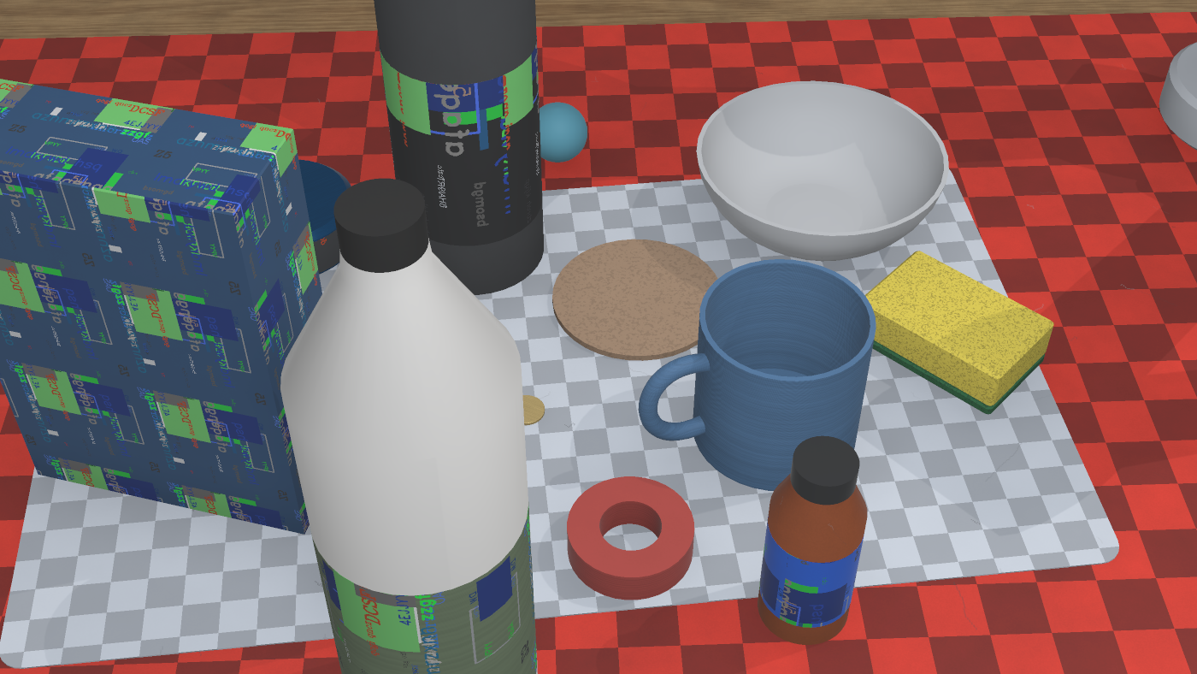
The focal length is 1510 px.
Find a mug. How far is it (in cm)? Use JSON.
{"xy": [776, 339], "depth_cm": 85.5}
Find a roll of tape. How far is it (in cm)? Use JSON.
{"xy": [627, 565], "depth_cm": 75.4}
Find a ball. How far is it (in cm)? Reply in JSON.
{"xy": [561, 132], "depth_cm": 98.8}
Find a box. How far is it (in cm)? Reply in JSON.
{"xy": [153, 298], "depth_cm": 69.0}
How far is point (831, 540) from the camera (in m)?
0.687
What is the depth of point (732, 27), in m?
1.132
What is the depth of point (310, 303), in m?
0.740
